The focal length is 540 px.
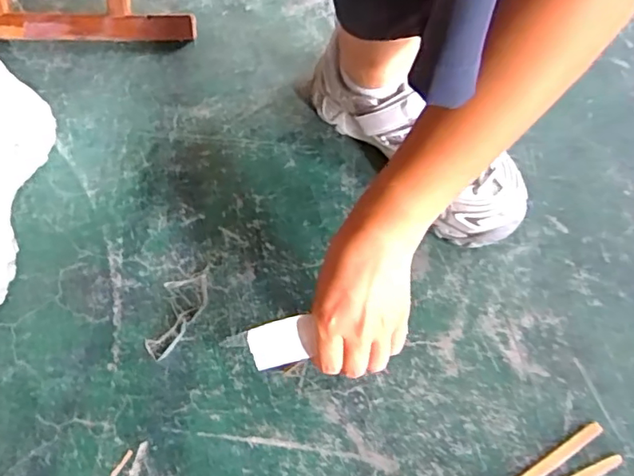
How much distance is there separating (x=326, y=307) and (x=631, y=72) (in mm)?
499

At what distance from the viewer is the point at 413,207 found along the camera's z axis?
38.0 cm

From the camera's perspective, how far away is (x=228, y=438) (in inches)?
17.14

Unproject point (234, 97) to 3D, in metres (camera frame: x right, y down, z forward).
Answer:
(-0.095, -0.158, 0.624)

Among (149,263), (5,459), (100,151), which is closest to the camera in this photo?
(5,459)

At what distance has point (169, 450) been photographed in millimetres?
430

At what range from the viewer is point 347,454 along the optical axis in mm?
439

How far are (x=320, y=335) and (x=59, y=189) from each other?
0.328 metres

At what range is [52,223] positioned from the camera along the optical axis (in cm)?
53.1

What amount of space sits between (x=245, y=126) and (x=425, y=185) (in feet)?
0.962

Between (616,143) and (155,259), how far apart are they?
504 mm

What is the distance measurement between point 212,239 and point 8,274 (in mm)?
194

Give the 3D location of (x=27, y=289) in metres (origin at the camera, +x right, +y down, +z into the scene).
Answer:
(-0.276, 0.049, 0.496)

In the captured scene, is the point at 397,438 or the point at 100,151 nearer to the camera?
the point at 397,438

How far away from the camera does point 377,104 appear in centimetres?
50.1

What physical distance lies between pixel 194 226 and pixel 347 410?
0.233m

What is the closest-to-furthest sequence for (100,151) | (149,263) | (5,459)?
(5,459) < (149,263) < (100,151)

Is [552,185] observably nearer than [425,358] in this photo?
No

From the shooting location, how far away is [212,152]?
1.898 ft

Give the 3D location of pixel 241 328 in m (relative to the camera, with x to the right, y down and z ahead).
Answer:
(-0.070, 0.083, 0.487)

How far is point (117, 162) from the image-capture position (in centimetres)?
57.3

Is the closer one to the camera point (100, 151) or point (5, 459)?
point (5, 459)

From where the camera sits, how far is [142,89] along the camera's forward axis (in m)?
0.627
